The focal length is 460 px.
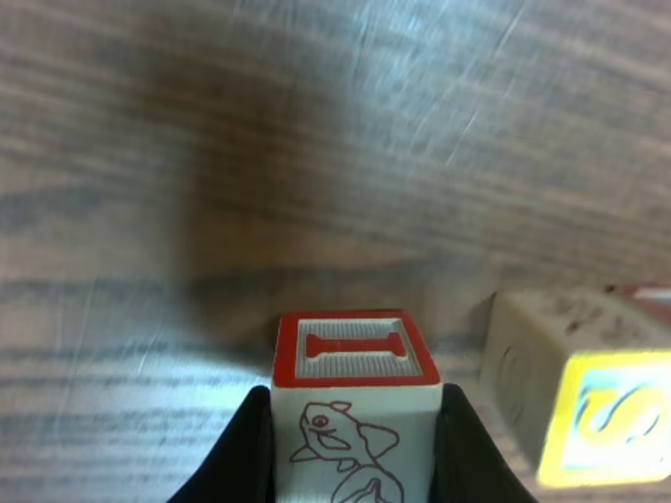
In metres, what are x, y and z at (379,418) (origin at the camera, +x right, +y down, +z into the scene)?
(0.008, 0.029, 0.078)

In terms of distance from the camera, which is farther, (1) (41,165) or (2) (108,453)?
(2) (108,453)

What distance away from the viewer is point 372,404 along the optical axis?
0.253 ft

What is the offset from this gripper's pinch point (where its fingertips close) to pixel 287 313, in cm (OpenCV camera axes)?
(-1.2, -2.0, 0.8)

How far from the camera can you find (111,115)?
0.088m

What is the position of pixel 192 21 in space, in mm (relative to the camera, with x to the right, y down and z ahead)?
(-26, -43, 84)

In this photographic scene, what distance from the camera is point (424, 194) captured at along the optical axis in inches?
3.87

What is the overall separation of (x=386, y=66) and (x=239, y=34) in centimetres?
2.9

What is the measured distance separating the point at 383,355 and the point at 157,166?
0.190 feet

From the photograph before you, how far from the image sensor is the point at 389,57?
0.089m

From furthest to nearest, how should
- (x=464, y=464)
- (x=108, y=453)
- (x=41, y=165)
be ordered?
(x=108, y=453) → (x=41, y=165) → (x=464, y=464)

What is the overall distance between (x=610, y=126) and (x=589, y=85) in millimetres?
11

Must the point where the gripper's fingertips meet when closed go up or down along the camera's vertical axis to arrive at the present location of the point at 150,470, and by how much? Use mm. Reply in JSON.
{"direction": "down", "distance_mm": 20}

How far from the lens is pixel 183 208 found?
0.094 m

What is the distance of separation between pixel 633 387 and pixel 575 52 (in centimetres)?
6.8

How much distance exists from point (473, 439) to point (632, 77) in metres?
0.083

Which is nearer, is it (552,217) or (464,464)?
(464,464)

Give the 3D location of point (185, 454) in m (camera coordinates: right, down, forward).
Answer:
(-0.037, 0.050, 0.112)

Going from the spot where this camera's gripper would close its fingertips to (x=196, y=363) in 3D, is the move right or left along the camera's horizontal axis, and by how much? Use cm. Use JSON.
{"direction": "left", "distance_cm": 3.3}

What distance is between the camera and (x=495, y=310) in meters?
0.107

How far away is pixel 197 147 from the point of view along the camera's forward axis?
0.298ft

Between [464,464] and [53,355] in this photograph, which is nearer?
[464,464]

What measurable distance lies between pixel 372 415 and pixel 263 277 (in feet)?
0.128

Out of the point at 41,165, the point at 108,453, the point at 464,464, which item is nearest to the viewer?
the point at 464,464

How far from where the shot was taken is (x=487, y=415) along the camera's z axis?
117 mm

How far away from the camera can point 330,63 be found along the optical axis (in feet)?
0.291

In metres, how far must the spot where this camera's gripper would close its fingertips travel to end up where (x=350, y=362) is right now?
0.018
